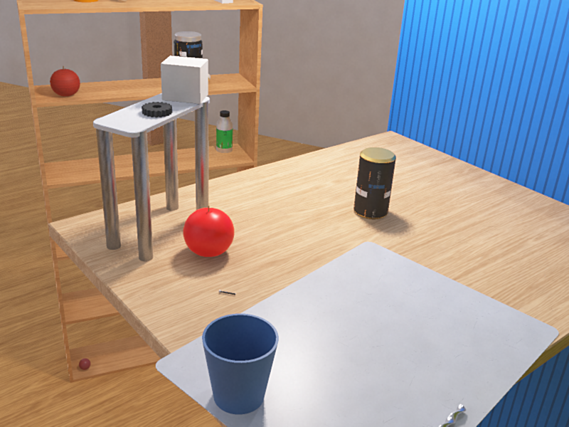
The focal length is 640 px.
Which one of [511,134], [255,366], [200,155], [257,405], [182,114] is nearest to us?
[255,366]

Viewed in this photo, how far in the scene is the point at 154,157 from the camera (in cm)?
196.5

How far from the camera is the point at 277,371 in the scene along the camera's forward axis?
82.1cm

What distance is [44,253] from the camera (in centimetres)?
276.2

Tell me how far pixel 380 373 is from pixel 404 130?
886 millimetres

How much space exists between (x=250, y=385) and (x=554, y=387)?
985 millimetres

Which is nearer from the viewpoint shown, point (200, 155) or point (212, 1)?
point (200, 155)

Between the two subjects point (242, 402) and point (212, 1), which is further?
point (212, 1)

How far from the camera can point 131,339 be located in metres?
2.28

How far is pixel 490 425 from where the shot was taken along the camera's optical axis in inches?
63.90

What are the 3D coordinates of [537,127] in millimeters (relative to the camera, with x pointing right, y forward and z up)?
(517, 1308, 177)

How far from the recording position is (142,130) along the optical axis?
934mm

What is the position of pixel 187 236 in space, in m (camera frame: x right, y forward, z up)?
(-0.155, 1.023, -0.037)

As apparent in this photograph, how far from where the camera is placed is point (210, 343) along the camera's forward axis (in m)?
0.76

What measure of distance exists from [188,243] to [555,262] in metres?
0.62

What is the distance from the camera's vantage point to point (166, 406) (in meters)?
2.02

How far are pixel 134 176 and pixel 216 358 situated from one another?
37.0 cm
